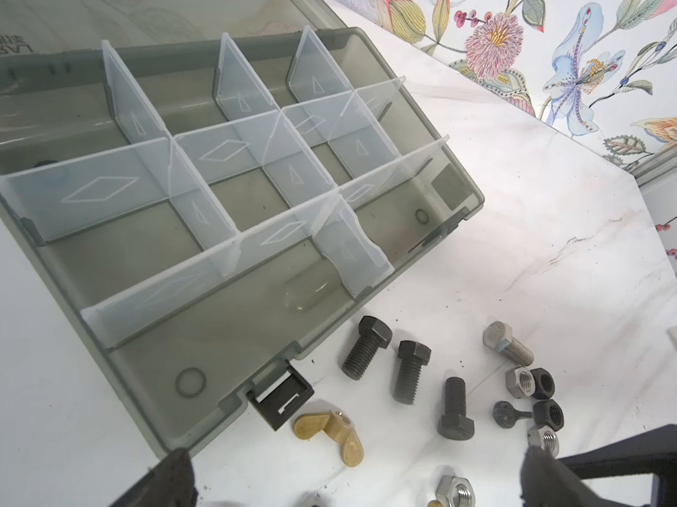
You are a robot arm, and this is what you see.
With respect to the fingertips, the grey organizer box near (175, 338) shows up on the left side of the frame.
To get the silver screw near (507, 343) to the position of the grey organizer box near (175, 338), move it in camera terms 238 millimetres to the left, 22 millimetres up and 104 millimetres back.
